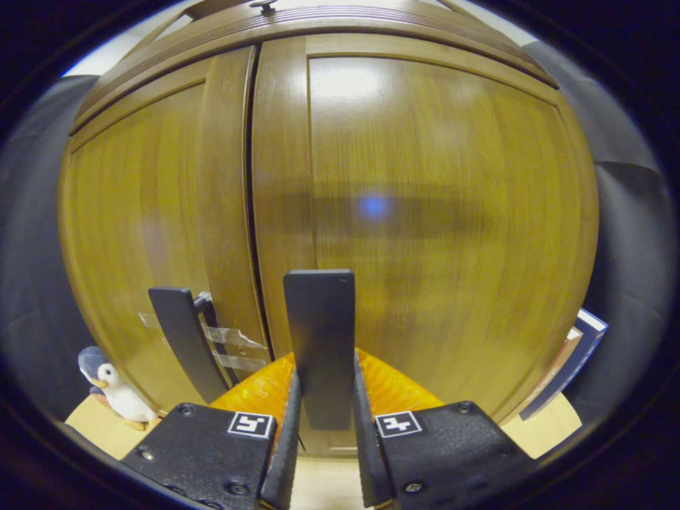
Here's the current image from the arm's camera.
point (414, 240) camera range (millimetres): 129
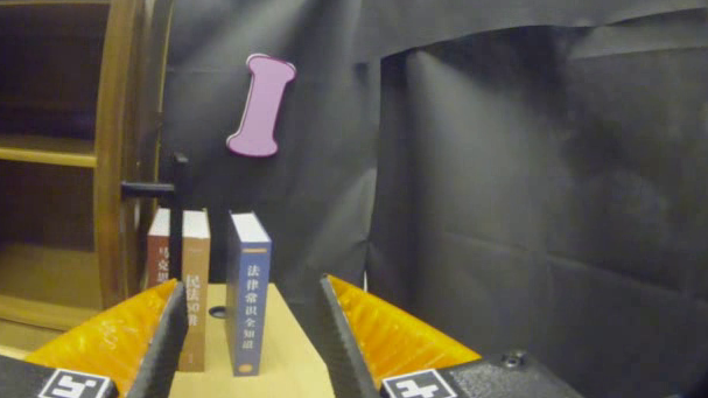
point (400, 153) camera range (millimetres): 1013
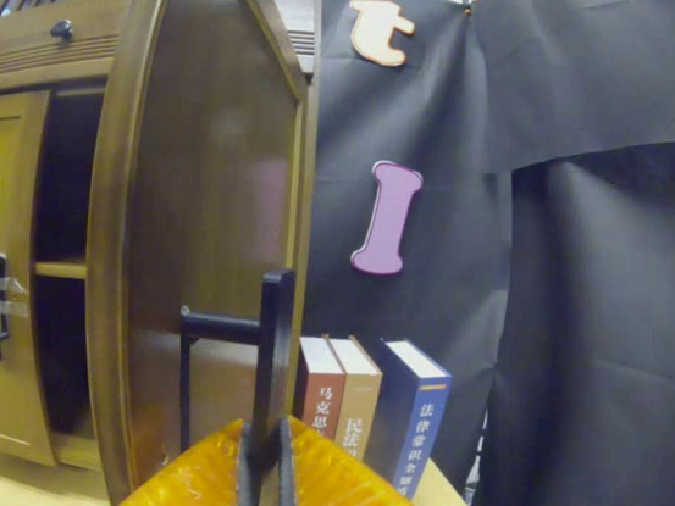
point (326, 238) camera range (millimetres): 1029
